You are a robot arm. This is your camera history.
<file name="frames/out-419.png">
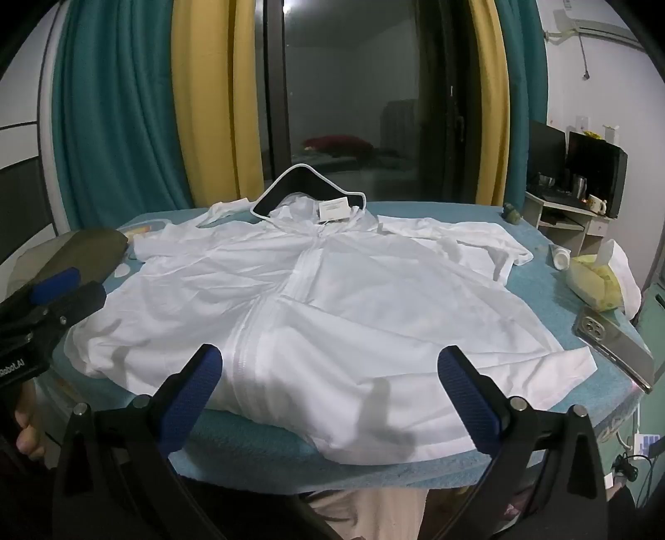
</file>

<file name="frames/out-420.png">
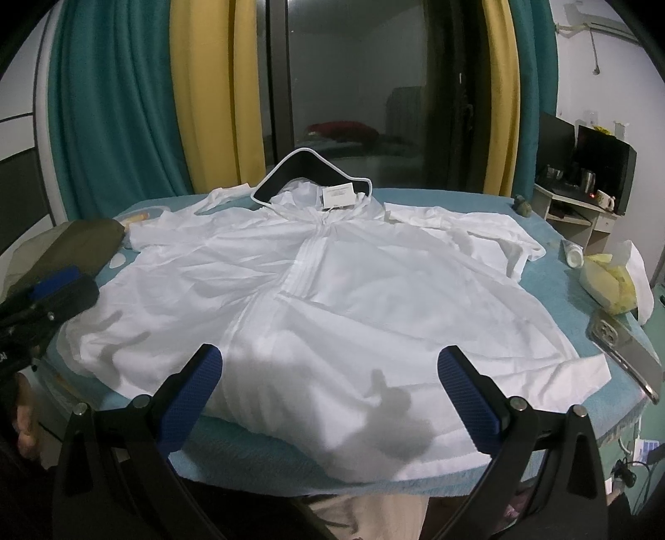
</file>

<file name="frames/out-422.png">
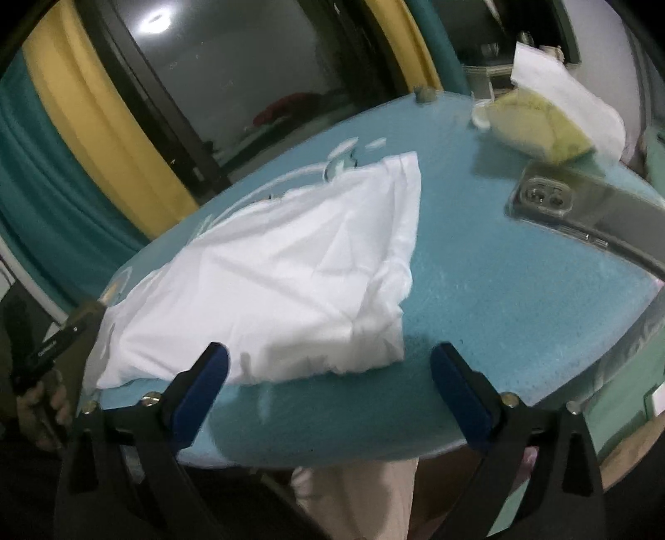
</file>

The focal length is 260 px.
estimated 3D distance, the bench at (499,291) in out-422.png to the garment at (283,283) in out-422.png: 14.0 centimetres.
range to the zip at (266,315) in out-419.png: 17.9 centimetres.
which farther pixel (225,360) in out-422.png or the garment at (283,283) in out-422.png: The garment at (283,283) in out-422.png.
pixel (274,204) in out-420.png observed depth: 44.8 centimetres.
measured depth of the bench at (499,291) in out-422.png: 11.1 centimetres.
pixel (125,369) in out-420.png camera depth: 14.1 centimetres.
